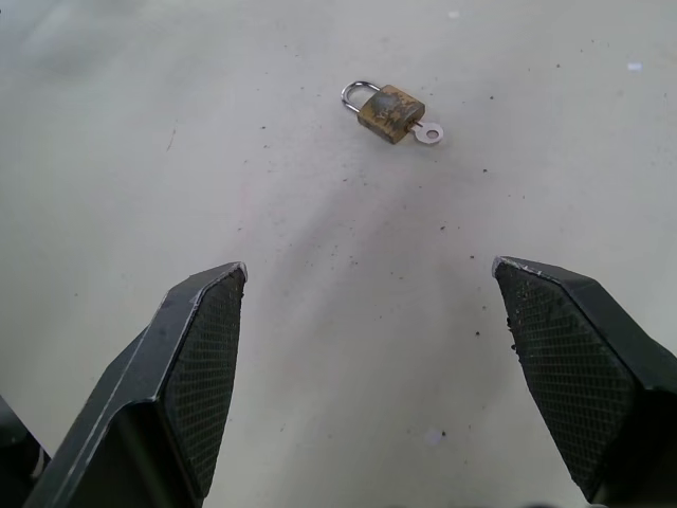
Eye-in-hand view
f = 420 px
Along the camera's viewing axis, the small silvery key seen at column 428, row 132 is 6.6 inches out.
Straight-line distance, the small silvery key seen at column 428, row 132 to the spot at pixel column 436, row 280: 2.6 inches.
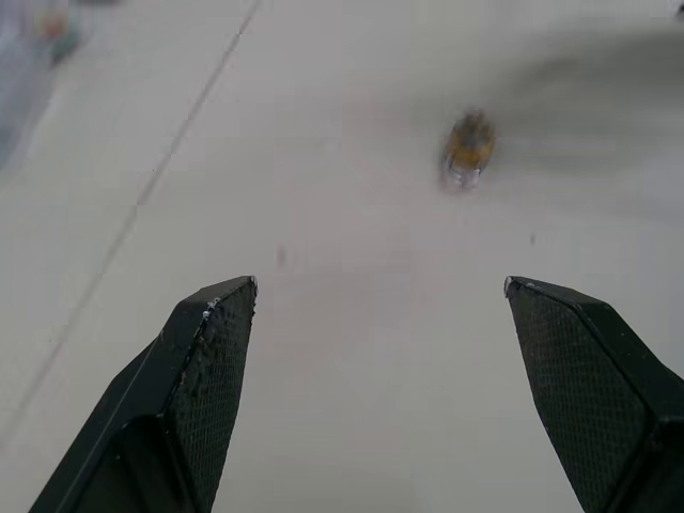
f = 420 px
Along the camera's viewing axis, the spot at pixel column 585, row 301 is 3.0 inches out.
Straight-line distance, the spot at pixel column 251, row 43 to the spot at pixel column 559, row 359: 11.7 inches.
